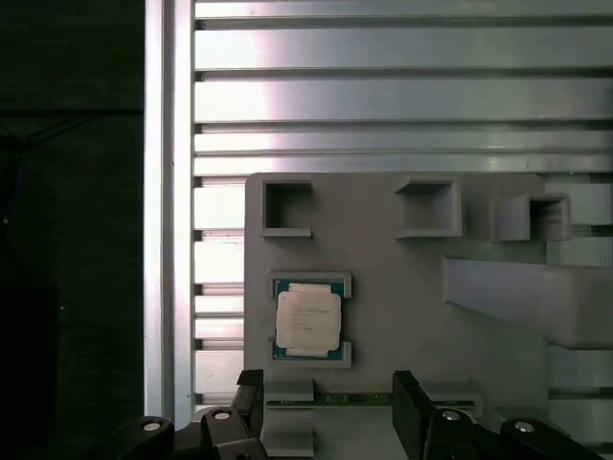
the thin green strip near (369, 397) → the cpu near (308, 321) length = 67 mm
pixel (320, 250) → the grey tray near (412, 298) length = 74 mm
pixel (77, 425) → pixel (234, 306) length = 1154 mm
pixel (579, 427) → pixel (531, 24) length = 301 mm
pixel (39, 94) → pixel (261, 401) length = 1370 mm
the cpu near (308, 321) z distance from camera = 256 mm
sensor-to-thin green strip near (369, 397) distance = 259 mm
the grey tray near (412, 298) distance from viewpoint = 272 mm
